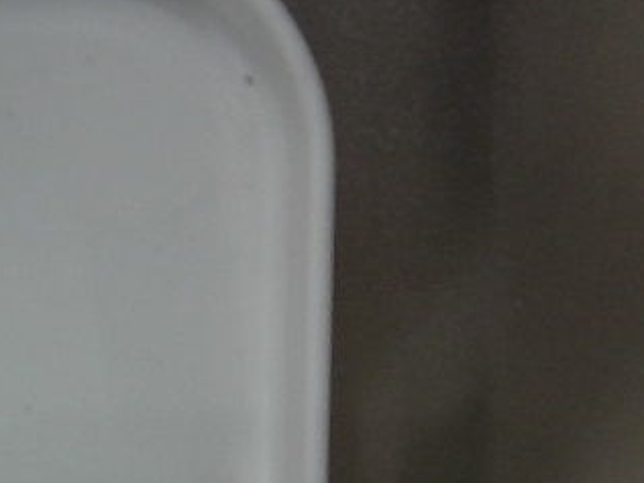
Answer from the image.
Point (x=149, y=208) is at a depth of 14.1 cm.
Relative to the camera, point (x=618, y=376) sits at a depth of 15.1 cm.
The range from the camera to point (x=129, y=21) is 13.7 cm.
Taking depth into account, point (x=282, y=467) and point (x=135, y=166) are 5.2 cm apart.
Point (x=282, y=467) sits 14.8 cm from the camera.
